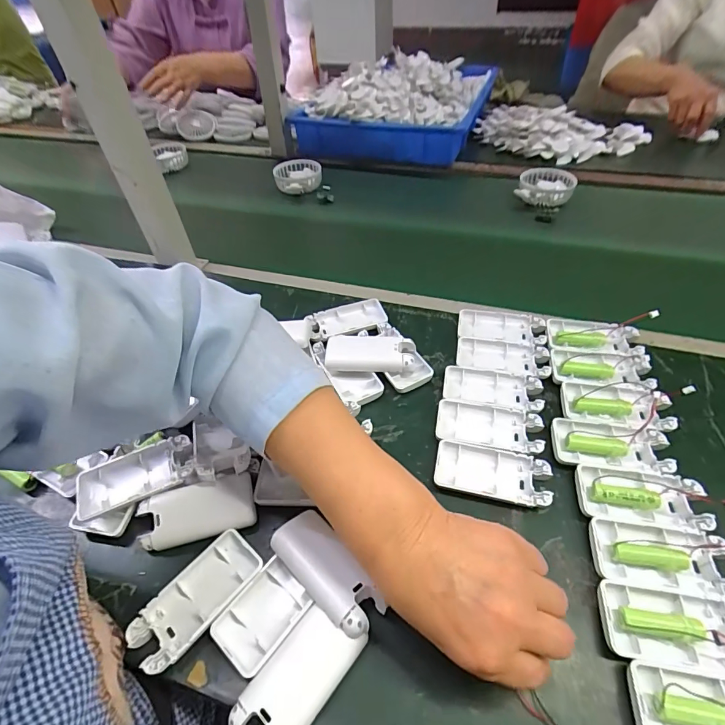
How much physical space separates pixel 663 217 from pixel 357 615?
2.621 ft

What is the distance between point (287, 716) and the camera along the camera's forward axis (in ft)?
0.84

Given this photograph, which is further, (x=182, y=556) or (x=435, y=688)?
(x=182, y=556)

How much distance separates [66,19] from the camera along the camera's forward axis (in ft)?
1.24

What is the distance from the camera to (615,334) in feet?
1.47

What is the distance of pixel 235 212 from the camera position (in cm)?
71.7

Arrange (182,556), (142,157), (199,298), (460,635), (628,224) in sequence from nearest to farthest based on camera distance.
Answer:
(460,635), (199,298), (182,556), (142,157), (628,224)

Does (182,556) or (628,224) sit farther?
(628,224)

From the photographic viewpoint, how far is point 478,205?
84.9 cm

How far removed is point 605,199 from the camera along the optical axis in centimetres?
73.3

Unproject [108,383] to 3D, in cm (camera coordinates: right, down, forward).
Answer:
(-15.2, 1.3, 24.6)

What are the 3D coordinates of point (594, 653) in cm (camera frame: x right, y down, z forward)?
(15.6, 19.6, 27.6)

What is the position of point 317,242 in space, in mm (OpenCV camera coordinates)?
(-76, -202, 692)

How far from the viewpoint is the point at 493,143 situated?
0.88m

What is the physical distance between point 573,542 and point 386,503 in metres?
0.18

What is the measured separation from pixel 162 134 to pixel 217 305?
3.242 ft

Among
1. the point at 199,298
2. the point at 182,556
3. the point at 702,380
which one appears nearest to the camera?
the point at 199,298

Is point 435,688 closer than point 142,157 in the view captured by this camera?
Yes

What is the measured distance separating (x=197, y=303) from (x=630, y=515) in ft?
1.19

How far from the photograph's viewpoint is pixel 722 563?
0.31 m

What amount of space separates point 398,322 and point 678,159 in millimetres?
864

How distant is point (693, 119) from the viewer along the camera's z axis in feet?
2.73

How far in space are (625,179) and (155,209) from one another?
0.78 metres
